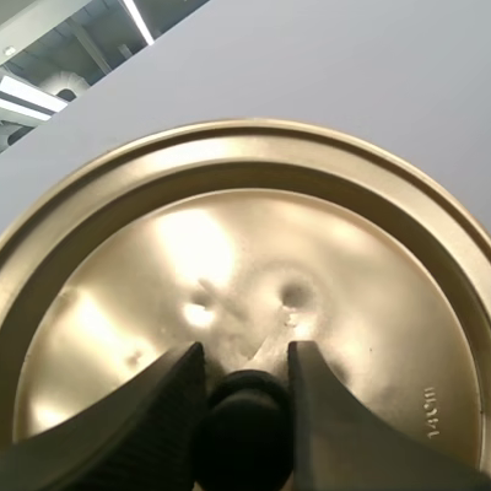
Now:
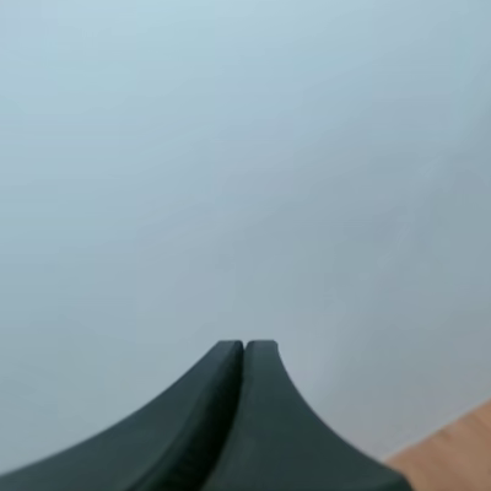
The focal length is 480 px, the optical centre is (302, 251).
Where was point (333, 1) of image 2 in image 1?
[467, 189]
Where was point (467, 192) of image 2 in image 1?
out of view
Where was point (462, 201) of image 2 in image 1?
out of view
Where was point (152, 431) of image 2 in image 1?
on the gripper
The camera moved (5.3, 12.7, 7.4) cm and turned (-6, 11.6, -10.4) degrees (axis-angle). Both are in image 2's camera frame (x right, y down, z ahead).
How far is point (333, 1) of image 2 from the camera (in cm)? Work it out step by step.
Match in image 1: (467, 189)
Lens distortion: small
Corrected for the turn = (467, 189) rotated by (6, -11.6, 10.4) degrees = (379, 163)
Parallax in y = 163 - 1 = 162 px
Pixels from centre = 163 - 251 = -88 px
Depth = (focal length × move down - pixels from centre × move ahead) / parallax = (480 × 12.7 - (-88) × 7.4) / 162 = (6096 - (-651.2)) / 162 = 6747.2 / 162 = 41.6 cm
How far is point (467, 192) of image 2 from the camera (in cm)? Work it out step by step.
Match in image 1: out of view, so can't triangulate
Depth by eye ≈ 51.8 cm
